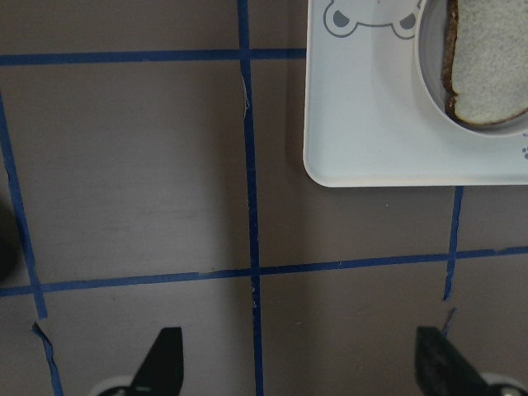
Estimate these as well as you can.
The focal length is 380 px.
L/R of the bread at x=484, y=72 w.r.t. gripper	right
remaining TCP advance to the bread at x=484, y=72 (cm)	23.3
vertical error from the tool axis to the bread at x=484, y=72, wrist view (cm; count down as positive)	-15.7
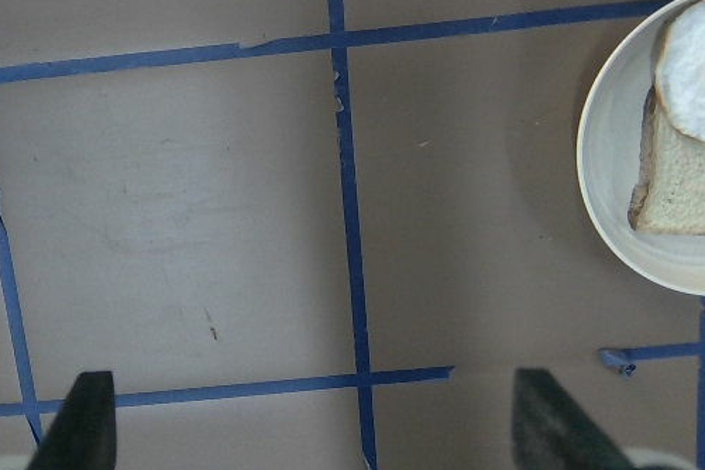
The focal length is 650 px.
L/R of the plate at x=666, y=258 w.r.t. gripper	right
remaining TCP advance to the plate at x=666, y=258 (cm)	27.4
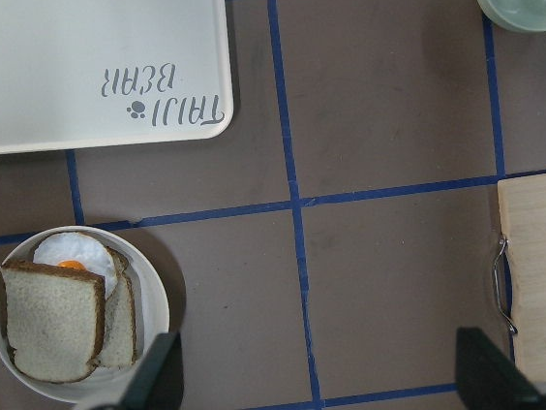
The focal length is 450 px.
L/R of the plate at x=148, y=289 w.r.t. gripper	left
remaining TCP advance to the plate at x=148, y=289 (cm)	34.4
